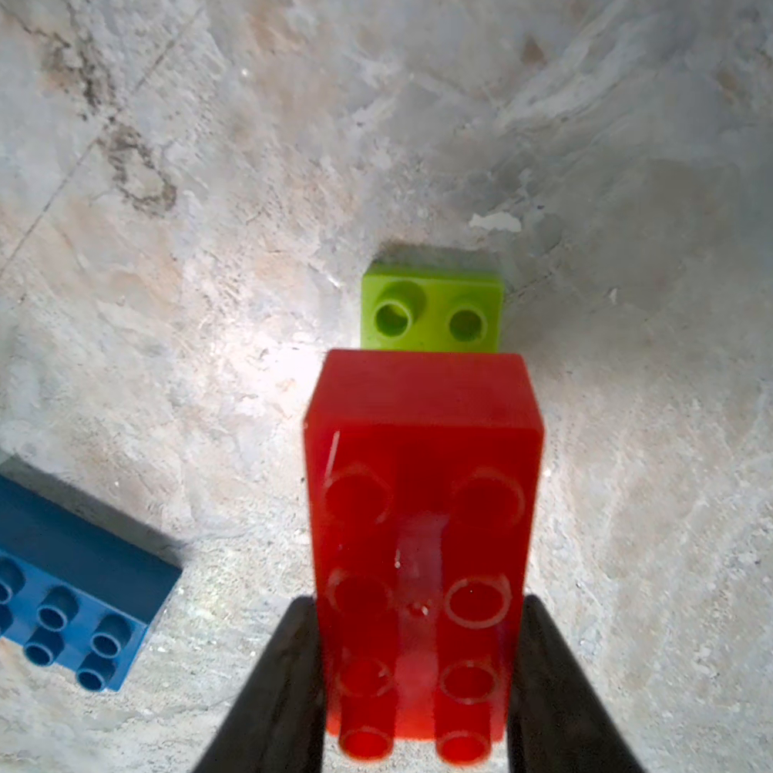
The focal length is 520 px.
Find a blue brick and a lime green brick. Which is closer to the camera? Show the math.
Blue brick: at (47, 583), depth: about 14.2 cm
Lime green brick: at (427, 310), depth: about 11.5 cm
Comparison: 11.5 < 14.2
Closer to the camera: lime green brick
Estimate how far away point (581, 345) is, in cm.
12.6
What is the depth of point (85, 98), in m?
0.114
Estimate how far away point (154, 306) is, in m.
0.131
